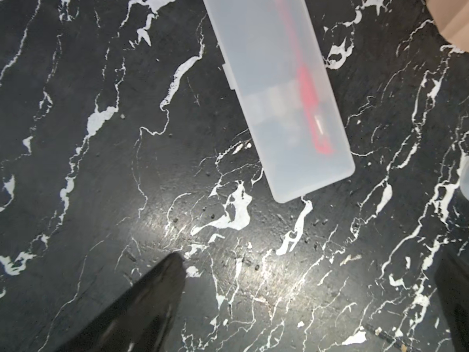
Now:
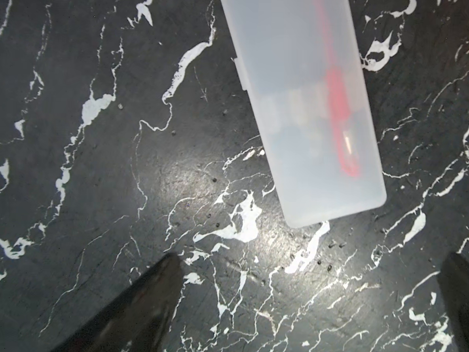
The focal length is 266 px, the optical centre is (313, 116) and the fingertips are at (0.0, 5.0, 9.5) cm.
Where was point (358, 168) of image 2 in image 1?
[329, 145]
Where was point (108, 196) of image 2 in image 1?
[110, 201]
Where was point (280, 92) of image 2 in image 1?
[261, 89]
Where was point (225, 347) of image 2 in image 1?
[225, 339]
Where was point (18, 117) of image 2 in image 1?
[26, 134]
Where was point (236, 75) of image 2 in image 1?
[225, 79]
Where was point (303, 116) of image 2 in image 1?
[282, 108]
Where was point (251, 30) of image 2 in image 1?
[236, 43]
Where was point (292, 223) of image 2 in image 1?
[279, 199]
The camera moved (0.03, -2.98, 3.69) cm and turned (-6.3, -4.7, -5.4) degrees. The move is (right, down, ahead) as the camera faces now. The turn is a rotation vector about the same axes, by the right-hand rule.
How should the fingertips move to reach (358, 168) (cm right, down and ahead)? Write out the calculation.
Same point in image 1: (329, 145)
Lens distortion: small
Corrected for the turn = (329, 145) rotated by (6.3, 4.7, 5.4) degrees = (349, 118)
Parallax in y = 118 - 168 = -50 px
Pixels from centre = 118 - 116 = 2 px
Depth = (focal length × move down - pixels from centre × move ahead) / parallax = (266 × (-2.98) - 2 × 3.69) / (-50) = (-792.68 - 7.38) / (-50) = -800.06 / (-50) = 16.0 cm
Right of the camera ≈ 2.7 cm
Down from the camera ≈ 2.9 cm
Offset = (right, down, depth) - fingertips = (2.7, 2.9, 16.0) - (0.0, 5.0, 9.5) = (2.7, -2.1, 6.5) cm
Between the fingers? no
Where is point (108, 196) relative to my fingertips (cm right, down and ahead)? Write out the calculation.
Same point in image 1: (110, 201)
Lens distortion: small
Corrected for the turn = (110, 201) rotated by (6.3, 4.7, 5.4) degrees = (142, 149)
Parallax in y = 149 - 196 = -47 px
Pixels from centre = 149 - 116 = 33 px
Depth = (focal length × move down - pixels from centre × move ahead) / parallax = (266 × (-2.98) - 33 × 3.69) / (-47) = (-792.68 - 121.77) / (-47) = -914.45 / (-47) = 19.5 cm
Right of the camera ≈ -15.0 cm
Down from the camera ≈ 5.5 cm
Offset = (right, down, depth) - fingertips = (-15.0, 5.5, 19.5) - (0.0, 5.0, 9.5) = (-15.0, 0.5, 10.0) cm
Between the fingers? no
